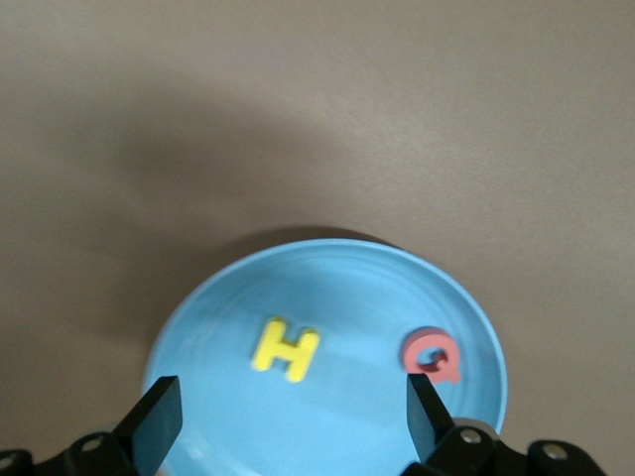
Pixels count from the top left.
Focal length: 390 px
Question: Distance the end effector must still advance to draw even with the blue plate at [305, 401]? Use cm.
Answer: 6.3

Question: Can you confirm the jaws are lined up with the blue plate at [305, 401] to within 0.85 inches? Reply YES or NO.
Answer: NO

